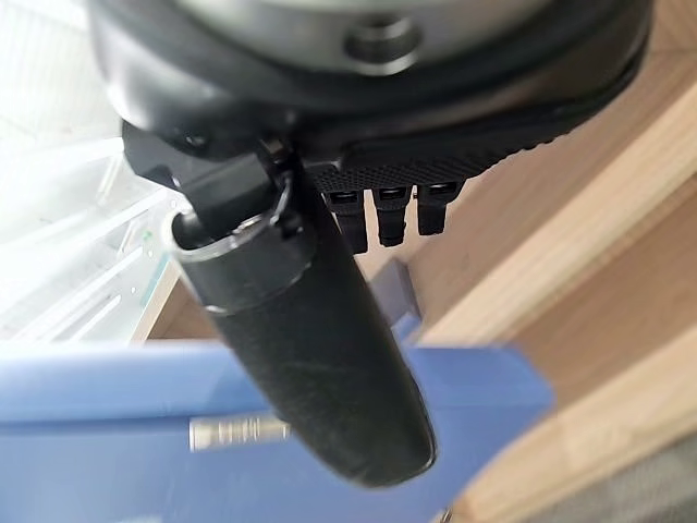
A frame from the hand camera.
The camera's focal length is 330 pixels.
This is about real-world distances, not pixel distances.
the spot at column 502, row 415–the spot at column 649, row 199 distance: 328 mm
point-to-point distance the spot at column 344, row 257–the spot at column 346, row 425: 39 mm
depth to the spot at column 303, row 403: 70 mm
